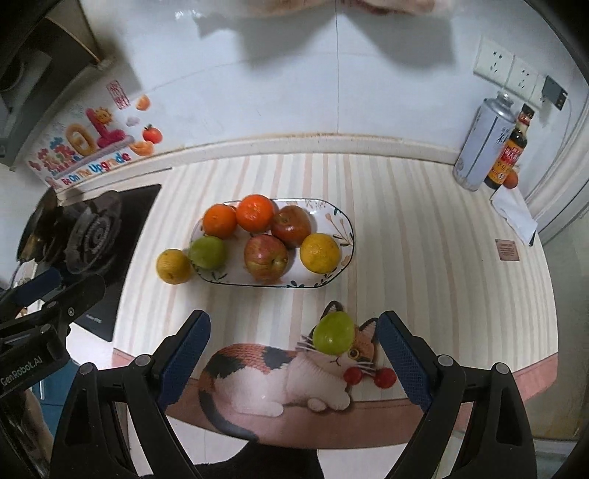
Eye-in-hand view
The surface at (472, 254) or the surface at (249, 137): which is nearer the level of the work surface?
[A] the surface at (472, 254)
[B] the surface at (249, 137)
A

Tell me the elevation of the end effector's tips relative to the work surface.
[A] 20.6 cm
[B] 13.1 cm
A

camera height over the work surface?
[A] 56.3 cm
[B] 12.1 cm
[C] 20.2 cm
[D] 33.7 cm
D

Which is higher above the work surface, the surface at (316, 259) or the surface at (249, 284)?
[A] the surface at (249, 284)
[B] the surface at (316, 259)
B

